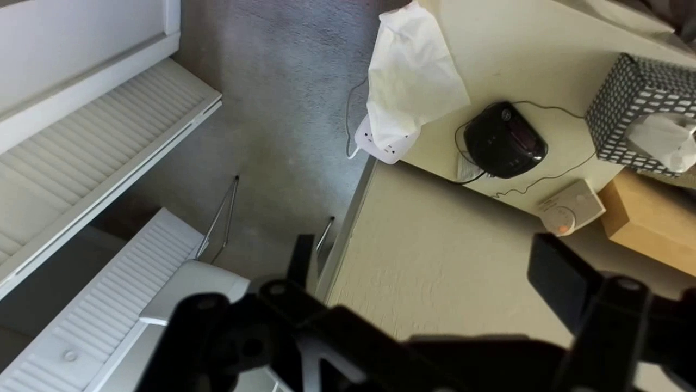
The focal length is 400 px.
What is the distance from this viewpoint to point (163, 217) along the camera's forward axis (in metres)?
2.242

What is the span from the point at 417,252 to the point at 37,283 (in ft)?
7.807

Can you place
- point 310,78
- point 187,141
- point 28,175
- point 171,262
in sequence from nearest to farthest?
point 28,175 < point 310,78 < point 187,141 < point 171,262

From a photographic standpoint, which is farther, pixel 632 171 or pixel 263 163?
pixel 263 163

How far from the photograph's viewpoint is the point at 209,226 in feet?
7.540

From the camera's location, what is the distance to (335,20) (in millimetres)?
1369

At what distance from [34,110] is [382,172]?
3.359ft

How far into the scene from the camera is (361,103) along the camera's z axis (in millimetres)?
1543

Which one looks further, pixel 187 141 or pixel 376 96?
pixel 187 141

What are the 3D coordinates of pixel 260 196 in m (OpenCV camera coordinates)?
(-0.456, -0.009, 2.022)

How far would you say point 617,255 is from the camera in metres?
0.803

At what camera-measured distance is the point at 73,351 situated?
67.49 inches

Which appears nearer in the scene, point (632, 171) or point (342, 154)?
point (632, 171)

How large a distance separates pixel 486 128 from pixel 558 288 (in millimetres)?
609

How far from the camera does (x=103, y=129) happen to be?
1311mm

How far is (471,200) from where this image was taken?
0.825 meters

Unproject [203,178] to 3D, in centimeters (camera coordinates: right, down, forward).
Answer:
(-75.8, -10.4, 204.9)

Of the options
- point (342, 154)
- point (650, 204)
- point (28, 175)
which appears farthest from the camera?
point (342, 154)

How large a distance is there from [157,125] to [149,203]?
1049mm

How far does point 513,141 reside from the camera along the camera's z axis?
689 mm

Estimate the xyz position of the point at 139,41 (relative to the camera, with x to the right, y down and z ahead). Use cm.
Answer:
(-75.5, -56.3, 142.6)

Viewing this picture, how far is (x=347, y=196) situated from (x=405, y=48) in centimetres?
123.2

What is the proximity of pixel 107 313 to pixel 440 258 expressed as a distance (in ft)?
5.867
